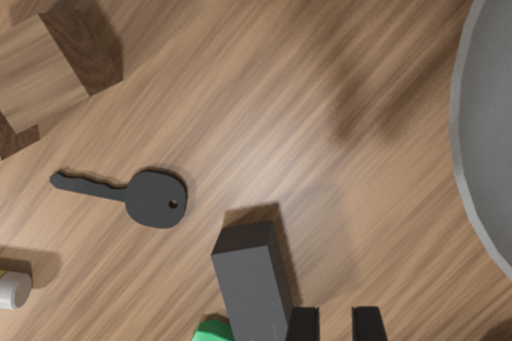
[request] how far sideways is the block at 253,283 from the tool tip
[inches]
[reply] Close to 1.3 in left.
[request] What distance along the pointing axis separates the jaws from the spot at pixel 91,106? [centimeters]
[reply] 7.7 cm more.
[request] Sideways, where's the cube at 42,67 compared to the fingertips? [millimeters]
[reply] For the cube at 42,67: 98 mm left.
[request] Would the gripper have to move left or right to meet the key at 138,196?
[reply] Pretty sure it's left.
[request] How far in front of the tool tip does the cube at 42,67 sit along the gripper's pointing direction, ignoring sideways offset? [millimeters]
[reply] That'd be 46 mm.
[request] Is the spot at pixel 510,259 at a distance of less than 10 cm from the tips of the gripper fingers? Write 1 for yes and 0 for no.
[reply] 1
